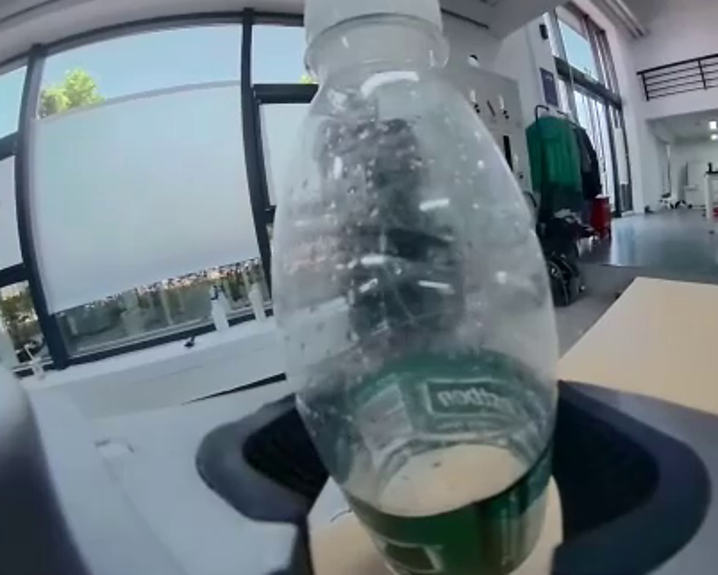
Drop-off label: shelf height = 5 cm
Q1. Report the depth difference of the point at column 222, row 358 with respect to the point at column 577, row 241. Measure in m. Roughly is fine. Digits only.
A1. -0.3

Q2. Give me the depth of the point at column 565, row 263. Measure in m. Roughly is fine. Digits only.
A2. 1.6

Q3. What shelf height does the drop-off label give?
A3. The label gives a shelf height of 5 cm.

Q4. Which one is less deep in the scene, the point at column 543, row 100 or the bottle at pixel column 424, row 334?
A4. bottle at pixel column 424, row 334

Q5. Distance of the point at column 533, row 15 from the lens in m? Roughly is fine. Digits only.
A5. 1.3

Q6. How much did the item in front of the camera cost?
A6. Can't tell from the photo

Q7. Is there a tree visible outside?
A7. Yes, at the upper left

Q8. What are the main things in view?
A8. Bottle, gripper, windows, table, hanging clothes

